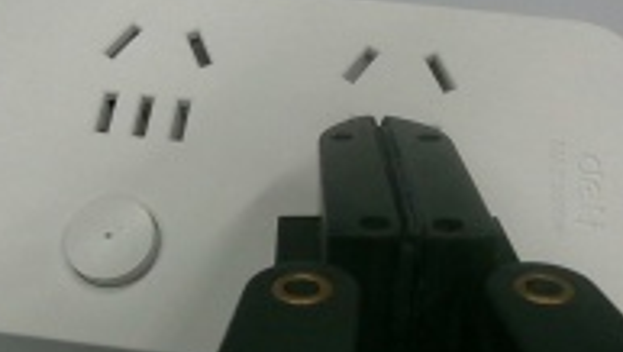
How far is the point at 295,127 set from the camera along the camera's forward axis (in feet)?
0.40

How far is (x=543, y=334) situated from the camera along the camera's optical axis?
0.07 m

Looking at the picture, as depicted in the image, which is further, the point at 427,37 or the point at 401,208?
the point at 427,37

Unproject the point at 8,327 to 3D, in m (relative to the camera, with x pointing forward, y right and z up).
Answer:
(0.106, -0.046, -0.023)

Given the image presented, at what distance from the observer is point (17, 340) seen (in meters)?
0.11

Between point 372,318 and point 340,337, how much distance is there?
17mm

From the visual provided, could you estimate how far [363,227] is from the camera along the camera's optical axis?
0.08m

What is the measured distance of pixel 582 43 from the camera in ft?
0.43

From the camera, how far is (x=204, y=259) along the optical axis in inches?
4.36

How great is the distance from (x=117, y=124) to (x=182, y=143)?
1.2 cm

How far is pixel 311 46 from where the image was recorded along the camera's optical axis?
12.7cm

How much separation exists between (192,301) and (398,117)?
4.6cm

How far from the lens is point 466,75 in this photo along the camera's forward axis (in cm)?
12.6

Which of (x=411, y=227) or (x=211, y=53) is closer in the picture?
(x=411, y=227)

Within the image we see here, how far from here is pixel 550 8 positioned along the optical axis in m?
0.17

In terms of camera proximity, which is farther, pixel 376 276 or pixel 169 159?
pixel 169 159

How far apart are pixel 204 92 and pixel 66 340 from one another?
0.155 ft

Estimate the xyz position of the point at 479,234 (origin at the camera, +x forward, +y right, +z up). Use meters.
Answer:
(0.082, 0.020, -0.007)

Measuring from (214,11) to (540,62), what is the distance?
0.06m

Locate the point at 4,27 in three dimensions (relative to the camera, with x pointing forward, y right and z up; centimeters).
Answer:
(13.1, -5.6, 2.7)

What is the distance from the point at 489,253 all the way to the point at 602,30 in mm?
69
